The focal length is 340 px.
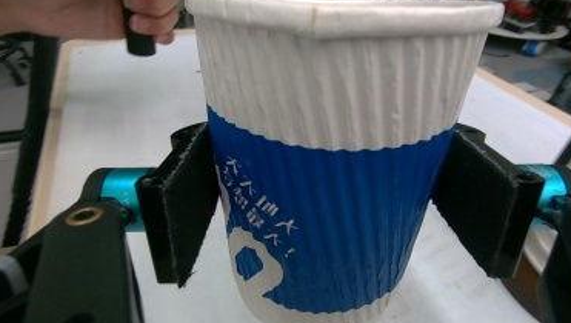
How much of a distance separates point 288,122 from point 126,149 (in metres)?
0.267

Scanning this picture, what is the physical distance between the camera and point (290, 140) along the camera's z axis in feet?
0.226

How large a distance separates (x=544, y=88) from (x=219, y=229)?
7.877 feet

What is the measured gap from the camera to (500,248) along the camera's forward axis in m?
0.073

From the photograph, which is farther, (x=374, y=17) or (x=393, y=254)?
(x=393, y=254)

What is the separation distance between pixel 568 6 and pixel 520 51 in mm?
589

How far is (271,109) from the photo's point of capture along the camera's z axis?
67 millimetres

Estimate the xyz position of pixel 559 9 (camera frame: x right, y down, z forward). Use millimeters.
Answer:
(2130, -1180, 2511)

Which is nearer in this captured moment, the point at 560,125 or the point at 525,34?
the point at 560,125

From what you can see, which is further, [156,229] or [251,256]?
[251,256]

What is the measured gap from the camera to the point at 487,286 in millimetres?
205

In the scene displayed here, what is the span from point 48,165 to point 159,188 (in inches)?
10.39

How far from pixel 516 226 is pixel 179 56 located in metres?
0.455

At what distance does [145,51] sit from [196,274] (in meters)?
0.189

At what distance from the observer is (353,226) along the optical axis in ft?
0.258

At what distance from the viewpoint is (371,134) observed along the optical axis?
66 mm

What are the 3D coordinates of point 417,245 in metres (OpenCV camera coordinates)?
(0.091, 0.058, 0.228)

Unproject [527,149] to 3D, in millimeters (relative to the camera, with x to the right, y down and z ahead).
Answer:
(241, -12, 323)

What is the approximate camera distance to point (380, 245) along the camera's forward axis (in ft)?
0.279

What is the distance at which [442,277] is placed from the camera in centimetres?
20.9

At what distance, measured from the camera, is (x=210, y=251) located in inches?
8.58

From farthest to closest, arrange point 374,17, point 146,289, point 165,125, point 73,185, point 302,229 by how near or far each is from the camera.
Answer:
point 165,125, point 73,185, point 146,289, point 302,229, point 374,17

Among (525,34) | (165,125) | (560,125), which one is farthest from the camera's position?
(525,34)
